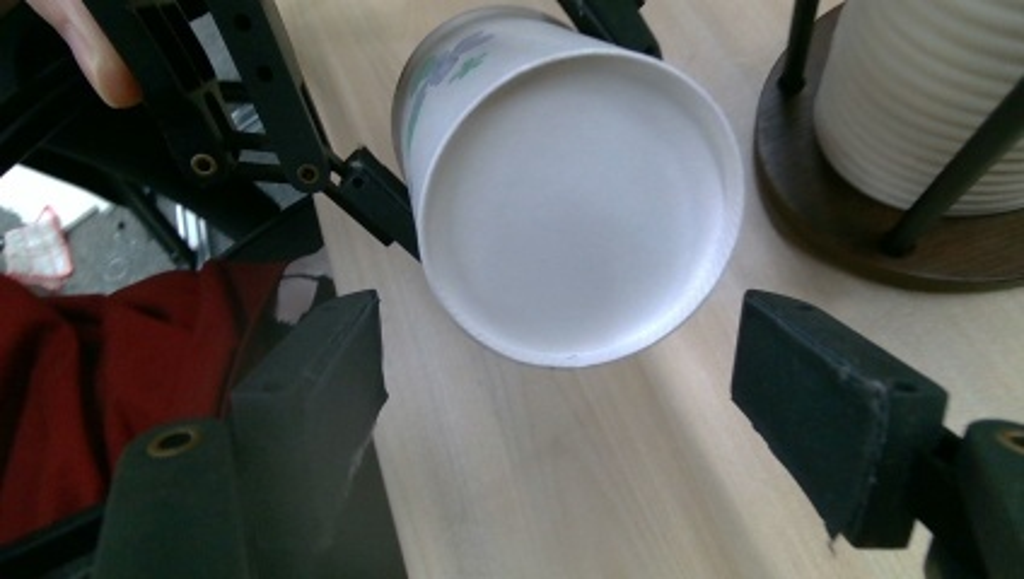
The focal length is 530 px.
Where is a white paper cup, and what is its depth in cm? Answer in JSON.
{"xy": [566, 150], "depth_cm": 8.2}
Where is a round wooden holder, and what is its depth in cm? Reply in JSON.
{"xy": [964, 256], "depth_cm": 14.6}
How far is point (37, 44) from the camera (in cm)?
30.7
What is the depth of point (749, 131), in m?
0.189
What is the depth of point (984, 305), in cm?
15.2
